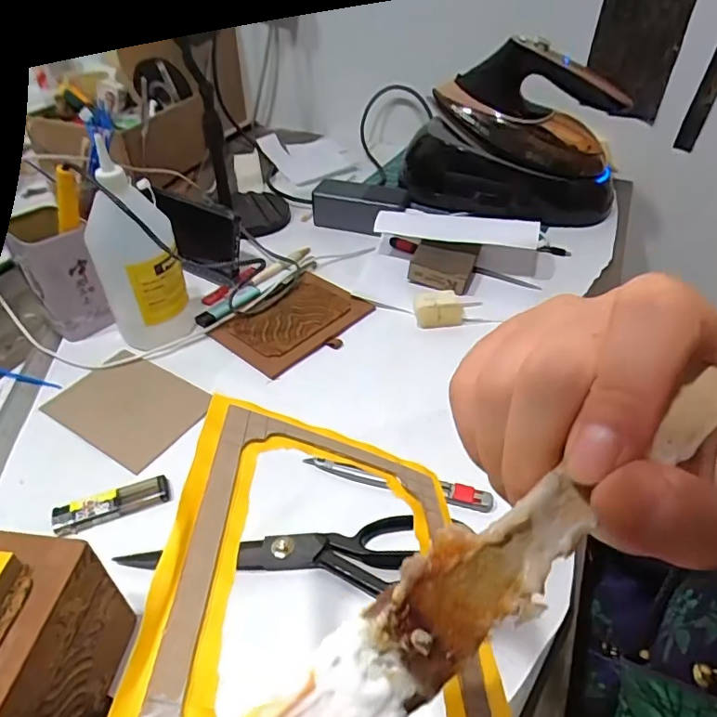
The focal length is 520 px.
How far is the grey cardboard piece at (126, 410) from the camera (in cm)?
48.1
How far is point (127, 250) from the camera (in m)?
0.465
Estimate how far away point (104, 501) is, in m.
0.393
